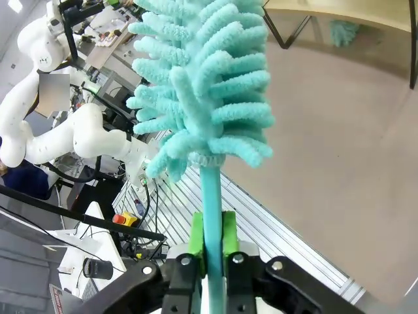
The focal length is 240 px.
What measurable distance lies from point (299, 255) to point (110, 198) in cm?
210.2

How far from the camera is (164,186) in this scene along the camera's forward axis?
3.119ft

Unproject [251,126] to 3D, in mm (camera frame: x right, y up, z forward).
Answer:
(19, 16, 105)

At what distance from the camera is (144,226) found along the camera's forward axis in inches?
36.70

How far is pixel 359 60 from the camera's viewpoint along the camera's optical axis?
0.476m

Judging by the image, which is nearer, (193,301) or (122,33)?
(193,301)

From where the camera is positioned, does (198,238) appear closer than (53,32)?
Yes

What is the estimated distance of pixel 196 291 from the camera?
8.3 centimetres

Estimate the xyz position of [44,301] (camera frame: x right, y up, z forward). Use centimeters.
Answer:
(-227.2, -192.6, 227.8)

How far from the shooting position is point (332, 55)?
531 mm

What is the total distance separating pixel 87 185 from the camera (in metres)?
2.107

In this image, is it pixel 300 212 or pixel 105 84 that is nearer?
pixel 300 212

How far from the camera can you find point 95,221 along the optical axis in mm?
528

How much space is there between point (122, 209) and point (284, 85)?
88.4 cm

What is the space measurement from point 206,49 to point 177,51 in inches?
0.53

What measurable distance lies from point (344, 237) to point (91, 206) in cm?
109.0

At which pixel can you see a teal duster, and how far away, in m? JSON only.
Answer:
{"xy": [203, 85], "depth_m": 0.092}

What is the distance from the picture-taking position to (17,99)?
593 mm
